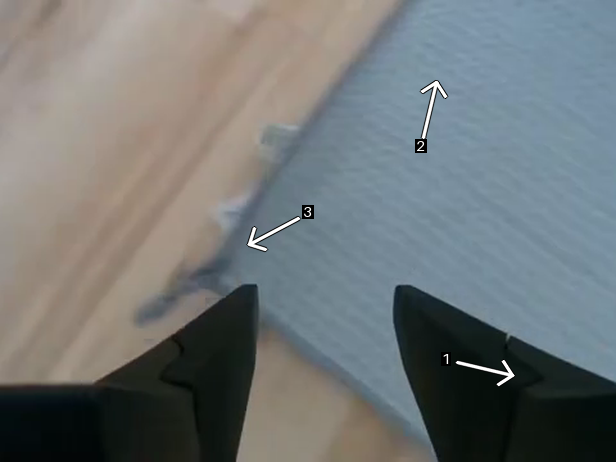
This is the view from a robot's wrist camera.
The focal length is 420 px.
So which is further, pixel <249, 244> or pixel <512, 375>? I'd go with pixel <249, 244>.
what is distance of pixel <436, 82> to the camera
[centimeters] That's 19.0 cm.
